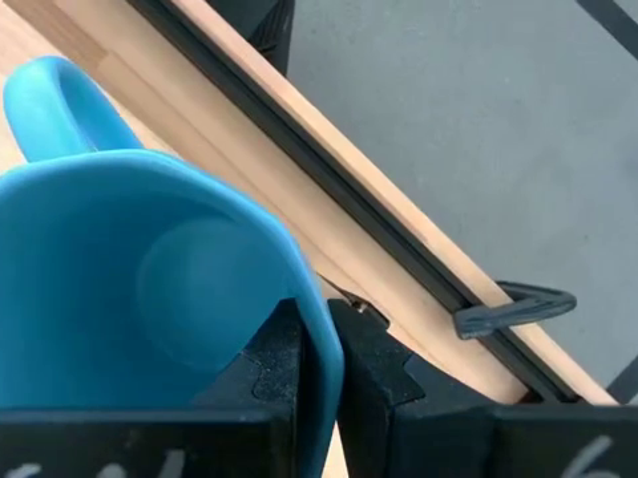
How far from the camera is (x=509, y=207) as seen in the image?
1.000 metres

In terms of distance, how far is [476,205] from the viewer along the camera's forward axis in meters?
0.990

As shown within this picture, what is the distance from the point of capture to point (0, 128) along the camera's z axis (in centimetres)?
17.4

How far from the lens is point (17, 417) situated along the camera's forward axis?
32 mm

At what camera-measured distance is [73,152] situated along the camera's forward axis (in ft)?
0.326

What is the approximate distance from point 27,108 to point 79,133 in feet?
0.049

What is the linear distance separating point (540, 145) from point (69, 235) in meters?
1.082

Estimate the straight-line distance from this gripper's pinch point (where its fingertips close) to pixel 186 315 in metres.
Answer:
0.066

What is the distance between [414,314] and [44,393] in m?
0.242

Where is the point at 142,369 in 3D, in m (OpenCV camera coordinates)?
(-0.062, 0.046, 0.145)

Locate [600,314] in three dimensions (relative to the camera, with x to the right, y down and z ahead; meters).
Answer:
(0.625, 0.168, 1.024)

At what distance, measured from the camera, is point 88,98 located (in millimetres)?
129

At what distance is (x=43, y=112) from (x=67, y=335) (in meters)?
0.065

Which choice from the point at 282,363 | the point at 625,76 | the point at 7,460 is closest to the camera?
the point at 7,460

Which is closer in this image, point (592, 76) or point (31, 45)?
point (31, 45)

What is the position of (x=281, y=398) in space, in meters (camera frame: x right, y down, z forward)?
(-0.005, 0.023, 0.060)

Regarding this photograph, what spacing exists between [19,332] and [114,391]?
3.8 cm

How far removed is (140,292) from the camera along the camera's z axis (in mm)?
153

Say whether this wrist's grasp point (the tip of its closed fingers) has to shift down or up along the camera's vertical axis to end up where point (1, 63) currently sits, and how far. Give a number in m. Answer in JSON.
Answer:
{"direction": "up", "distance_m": 0.097}

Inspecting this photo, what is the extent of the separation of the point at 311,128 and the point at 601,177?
98.5 centimetres

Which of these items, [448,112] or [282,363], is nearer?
[282,363]

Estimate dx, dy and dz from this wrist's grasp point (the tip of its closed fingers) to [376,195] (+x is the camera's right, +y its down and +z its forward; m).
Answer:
(0.037, -0.046, 0.168)

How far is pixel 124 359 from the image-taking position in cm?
14.1

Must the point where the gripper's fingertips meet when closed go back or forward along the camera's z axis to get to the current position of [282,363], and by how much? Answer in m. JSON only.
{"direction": "back", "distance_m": 0.039}

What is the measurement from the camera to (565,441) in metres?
0.038

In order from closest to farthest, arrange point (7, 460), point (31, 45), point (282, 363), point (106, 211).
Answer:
point (7, 460)
point (282, 363)
point (106, 211)
point (31, 45)

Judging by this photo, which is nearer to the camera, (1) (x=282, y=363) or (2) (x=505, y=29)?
(1) (x=282, y=363)
